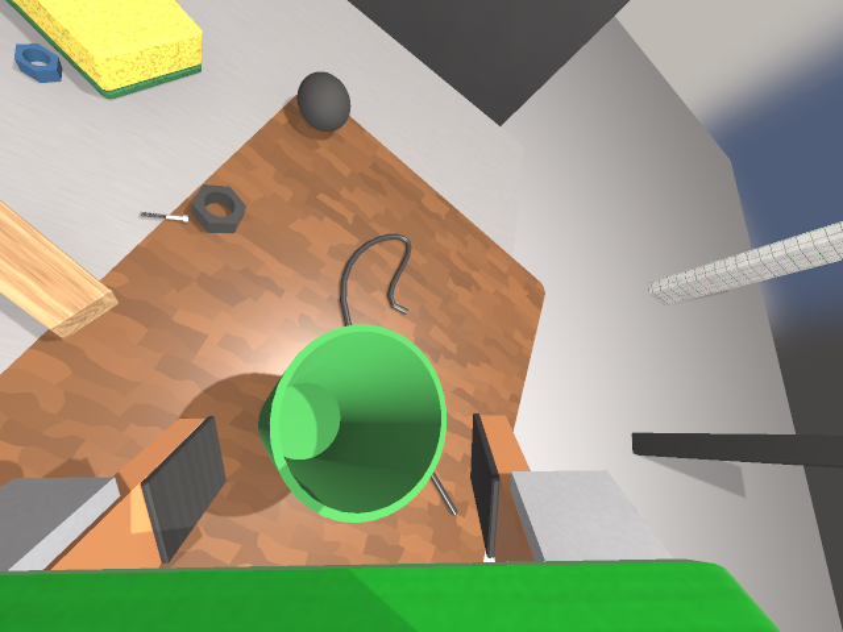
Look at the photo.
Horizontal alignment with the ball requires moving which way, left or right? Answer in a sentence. To reach the ball, the hand has to go left.
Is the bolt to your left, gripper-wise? Yes.
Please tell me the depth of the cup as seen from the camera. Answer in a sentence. Measured from the camera, the cup is 0.214 m away.
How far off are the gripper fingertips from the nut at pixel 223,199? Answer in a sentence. The distance separating the nut at pixel 223,199 from the fingertips is 0.208 m.
